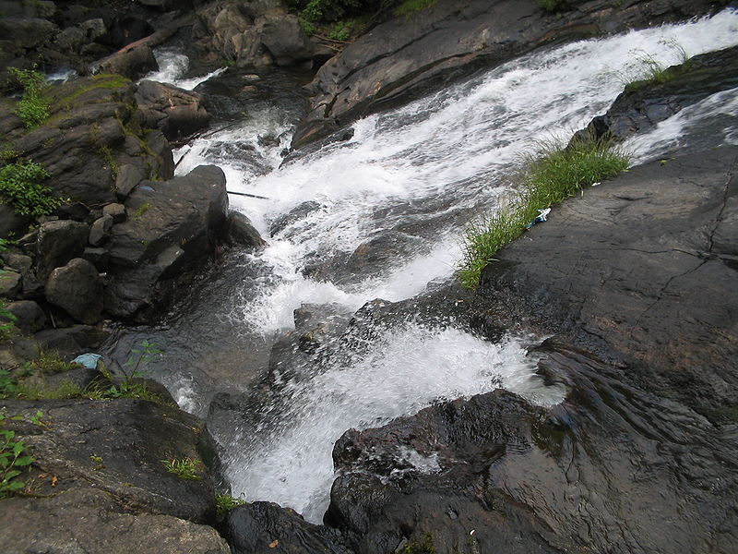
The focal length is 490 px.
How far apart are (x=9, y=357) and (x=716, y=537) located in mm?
6153

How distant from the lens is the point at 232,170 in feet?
34.7

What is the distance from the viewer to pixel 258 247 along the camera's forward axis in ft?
27.2

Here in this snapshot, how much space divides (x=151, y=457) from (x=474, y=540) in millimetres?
2495

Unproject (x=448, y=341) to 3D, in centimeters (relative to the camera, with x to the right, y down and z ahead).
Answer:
(84, 67, 520)

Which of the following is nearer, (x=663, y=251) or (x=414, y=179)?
(x=663, y=251)

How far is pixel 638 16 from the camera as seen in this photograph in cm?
1026

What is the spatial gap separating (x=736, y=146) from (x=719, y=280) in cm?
225

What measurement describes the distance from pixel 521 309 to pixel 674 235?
1.67m

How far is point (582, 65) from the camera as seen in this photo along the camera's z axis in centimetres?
977

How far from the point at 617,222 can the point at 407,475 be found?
11.8ft

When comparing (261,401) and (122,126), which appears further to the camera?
(122,126)

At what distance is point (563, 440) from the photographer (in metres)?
3.73

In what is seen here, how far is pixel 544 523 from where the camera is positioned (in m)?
3.23

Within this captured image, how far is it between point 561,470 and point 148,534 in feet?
9.12

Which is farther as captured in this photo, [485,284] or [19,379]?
[485,284]

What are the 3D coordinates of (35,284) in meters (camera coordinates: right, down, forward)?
(-4.52, 0.11, 6.70)

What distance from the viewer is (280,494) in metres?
4.52

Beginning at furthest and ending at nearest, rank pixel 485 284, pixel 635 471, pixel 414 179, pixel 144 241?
1. pixel 414 179
2. pixel 144 241
3. pixel 485 284
4. pixel 635 471

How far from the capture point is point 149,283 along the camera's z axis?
7.23 meters

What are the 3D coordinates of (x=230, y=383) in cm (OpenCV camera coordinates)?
(-176, 135, 625)

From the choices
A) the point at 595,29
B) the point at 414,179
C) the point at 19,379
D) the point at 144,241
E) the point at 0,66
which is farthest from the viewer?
the point at 0,66

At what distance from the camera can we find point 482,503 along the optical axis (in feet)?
11.2
